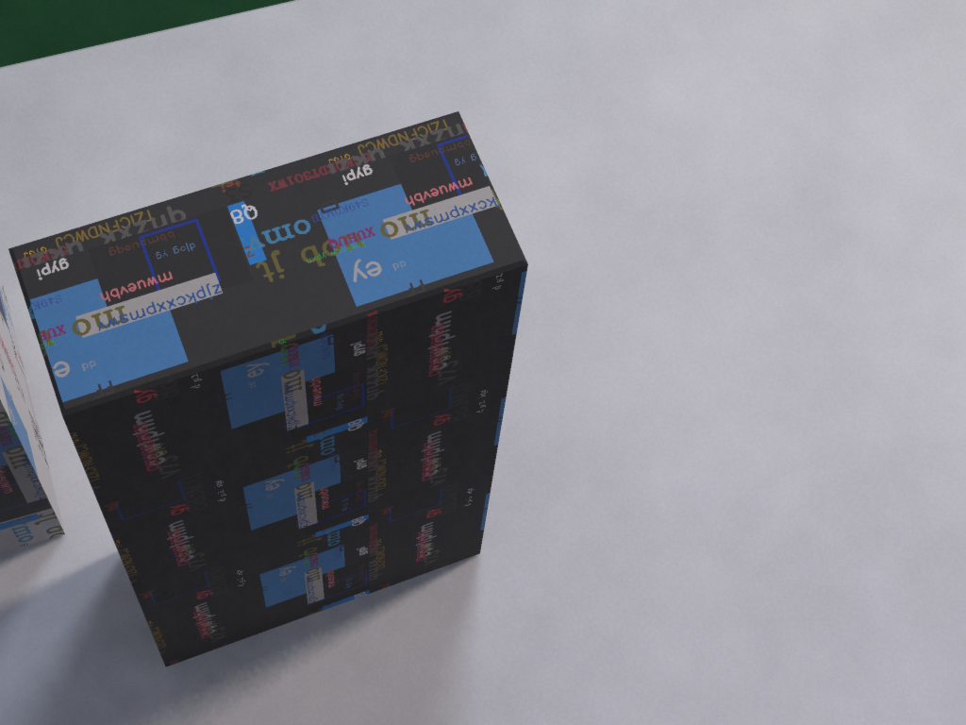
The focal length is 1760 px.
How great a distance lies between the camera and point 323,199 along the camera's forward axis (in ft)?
1.058

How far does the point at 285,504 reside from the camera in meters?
0.381

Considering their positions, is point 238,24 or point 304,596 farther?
point 238,24

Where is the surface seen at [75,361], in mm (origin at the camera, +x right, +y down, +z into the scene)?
(-71, 0, 306)

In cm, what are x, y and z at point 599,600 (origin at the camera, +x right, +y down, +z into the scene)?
(3.1, 6.3, 46.6)

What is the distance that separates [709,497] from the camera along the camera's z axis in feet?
1.574

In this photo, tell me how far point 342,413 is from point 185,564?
0.066 metres

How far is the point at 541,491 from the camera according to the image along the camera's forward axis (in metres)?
0.478

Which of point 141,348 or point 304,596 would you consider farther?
point 304,596

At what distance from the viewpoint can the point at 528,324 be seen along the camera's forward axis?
0.499m

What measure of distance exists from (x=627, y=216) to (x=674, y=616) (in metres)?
0.121

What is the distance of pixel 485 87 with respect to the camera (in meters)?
0.532

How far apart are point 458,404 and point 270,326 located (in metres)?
0.067

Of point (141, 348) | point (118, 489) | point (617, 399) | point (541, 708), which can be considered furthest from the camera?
point (617, 399)

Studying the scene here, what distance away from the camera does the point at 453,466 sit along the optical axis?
40.0cm

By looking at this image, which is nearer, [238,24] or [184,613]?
[184,613]

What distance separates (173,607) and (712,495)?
0.502 feet

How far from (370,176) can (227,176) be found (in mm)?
197

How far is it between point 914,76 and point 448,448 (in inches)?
9.21

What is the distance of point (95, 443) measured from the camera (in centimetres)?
31.7

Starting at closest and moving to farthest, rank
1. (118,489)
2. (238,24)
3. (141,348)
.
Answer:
(141,348) → (118,489) → (238,24)

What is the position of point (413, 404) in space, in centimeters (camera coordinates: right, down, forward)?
(-1.4, 0.9, 35.8)

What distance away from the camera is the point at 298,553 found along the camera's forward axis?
1.353ft
